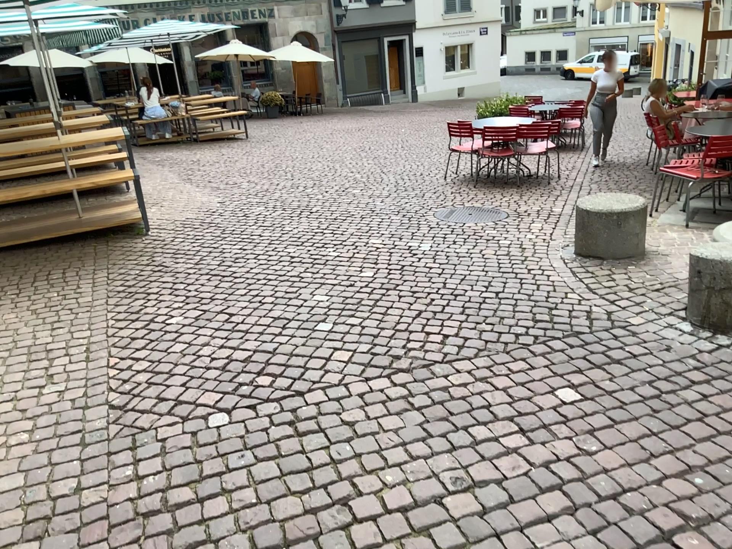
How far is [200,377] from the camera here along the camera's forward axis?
302 centimetres

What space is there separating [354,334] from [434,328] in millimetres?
456

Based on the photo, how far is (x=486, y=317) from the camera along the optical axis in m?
3.57

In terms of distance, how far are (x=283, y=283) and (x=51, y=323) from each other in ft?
4.91

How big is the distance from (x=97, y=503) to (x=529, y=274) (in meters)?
3.10

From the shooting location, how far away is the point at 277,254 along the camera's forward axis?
497cm

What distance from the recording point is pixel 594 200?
15.0 feet

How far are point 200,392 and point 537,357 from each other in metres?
1.67

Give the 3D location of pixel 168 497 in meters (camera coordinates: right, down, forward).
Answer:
(-0.69, 0.80, 2.18)

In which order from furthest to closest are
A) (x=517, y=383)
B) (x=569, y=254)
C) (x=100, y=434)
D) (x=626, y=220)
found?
(x=569, y=254), (x=626, y=220), (x=517, y=383), (x=100, y=434)

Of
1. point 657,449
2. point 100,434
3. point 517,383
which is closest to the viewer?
point 657,449

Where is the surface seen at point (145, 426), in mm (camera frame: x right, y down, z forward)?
(-930, 657, 2635)

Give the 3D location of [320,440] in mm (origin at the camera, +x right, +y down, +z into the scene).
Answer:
(-160, 671, 2457)

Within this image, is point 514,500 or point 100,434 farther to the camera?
point 100,434

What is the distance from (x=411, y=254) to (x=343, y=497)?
2.91 metres

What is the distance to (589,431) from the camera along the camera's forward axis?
2.41 metres

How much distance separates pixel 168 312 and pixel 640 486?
287 cm

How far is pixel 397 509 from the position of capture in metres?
2.05

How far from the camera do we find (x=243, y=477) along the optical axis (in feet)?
7.41

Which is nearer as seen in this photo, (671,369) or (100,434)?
(100,434)

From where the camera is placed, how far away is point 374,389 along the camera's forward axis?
9.27 feet

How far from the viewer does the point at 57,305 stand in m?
4.12

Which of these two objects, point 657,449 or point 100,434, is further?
point 100,434
